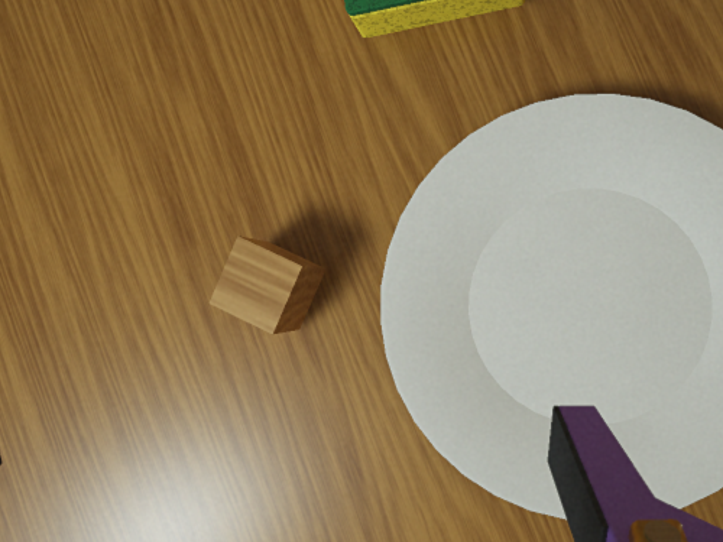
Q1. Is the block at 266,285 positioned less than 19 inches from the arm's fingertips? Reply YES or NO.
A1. YES

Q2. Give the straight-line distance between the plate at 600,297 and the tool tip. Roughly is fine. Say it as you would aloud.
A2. Eleven inches

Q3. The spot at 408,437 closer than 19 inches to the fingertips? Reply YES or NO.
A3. YES

